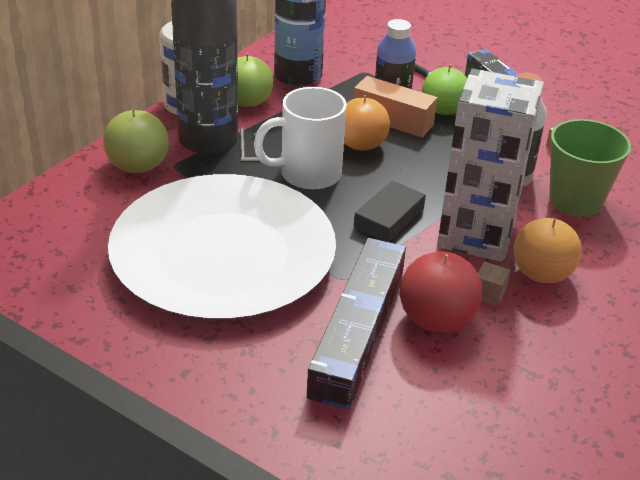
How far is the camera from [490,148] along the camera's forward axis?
1.030 metres

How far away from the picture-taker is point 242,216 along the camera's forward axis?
1.152 meters

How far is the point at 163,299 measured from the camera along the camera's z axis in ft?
3.344

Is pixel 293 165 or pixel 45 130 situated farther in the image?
pixel 45 130

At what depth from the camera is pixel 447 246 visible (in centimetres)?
112.3

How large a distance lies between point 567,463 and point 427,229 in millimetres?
345

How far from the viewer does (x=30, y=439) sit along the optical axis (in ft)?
2.632

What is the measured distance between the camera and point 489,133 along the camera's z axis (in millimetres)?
1020

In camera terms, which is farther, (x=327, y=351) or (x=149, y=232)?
(x=149, y=232)

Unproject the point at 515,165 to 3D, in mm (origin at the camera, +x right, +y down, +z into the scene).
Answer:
(201, -77, 1034)

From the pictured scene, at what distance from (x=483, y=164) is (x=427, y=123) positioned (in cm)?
26.8

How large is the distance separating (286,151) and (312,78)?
0.737 ft

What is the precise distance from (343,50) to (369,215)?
0.424 meters

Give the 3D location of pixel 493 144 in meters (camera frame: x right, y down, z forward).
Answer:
(0.177, -0.097, 1.027)

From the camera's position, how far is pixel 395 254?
105.3cm

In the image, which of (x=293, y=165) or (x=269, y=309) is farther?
(x=293, y=165)

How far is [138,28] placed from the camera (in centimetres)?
155.3
